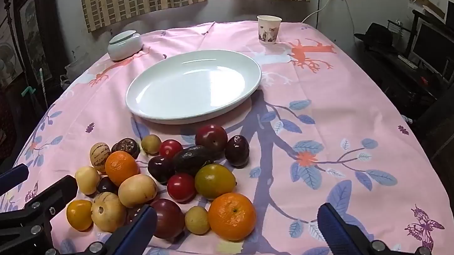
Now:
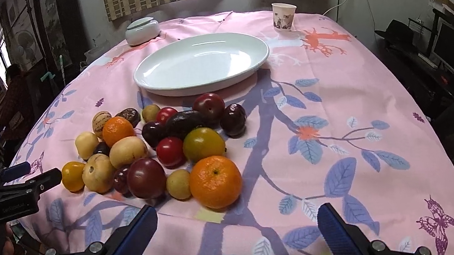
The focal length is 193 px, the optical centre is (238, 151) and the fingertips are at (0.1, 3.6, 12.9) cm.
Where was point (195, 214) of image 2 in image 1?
[216, 247]
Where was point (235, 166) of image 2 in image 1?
[249, 201]
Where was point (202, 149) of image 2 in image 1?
[216, 187]
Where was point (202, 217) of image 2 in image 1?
[224, 249]
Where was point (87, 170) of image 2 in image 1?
[96, 211]
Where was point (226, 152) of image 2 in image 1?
[236, 186]
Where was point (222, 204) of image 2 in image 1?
[241, 236]
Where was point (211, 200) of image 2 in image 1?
[232, 234]
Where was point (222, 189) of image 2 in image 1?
[242, 225]
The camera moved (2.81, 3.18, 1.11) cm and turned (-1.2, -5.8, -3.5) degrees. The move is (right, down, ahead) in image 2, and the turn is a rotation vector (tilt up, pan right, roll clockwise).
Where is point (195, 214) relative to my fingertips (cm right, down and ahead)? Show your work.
In image 1: (216, 247)
Lens distortion: significant, but it mostly cancels in the depth
Corrected for the turn = (216, 247) rotated by (1.2, 5.8, 3.5) degrees = (230, 240)
Parallax in x = 230 - 195 = 35 px
Pixels from centre = 230 - 238 = -8 px
Depth = (focal length · move right - pixels from centre · move ahead) / parallax = (193 · 2.81 - (-8) · 1.11) / 35 = (542.33 - (-8.88)) / 35 = 551.21 / 35 = 15.7 cm
Right of the camera ≈ -3.6 cm
Down from the camera ≈ 5.4 cm
Offset = (right, down, depth) - fingertips = (-3.6, 5.4, 15.7) - (0.1, 3.6, 12.9) = (-3.7, 1.8, 2.8) cm
Between the fingers? no
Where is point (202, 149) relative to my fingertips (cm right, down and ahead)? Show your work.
In image 1: (216, 187)
Lens distortion: small
Corrected for the turn = (216, 187) rotated by (1.2, 5.8, 3.5) degrees = (234, 182)
Parallax in y = 182 - 149 = 33 px
Pixels from centre = 182 - 151 = 31 px
Depth = (focal length · move down - pixels from centre · move ahead) / parallax = (193 · 3.18 - 31 · 1.11) / 33 = (613.74 - 34.41) / 33 = 579.33 / 33 = 17.6 cm
Right of the camera = (x - centre x) · depth / focal length = (202 - 238) · 17.6 / 193 = -3.3 cm
Down from the camera = (y - centre y) · depth / focal length = (149 - 151) · 17.6 / 193 = -0.2 cm
Offset = (right, down, depth) - fingertips = (-3.3, -0.2, 17.6) - (0.1, 3.6, 12.9) = (-3.4, -3.8, 4.7) cm
Between the fingers? no
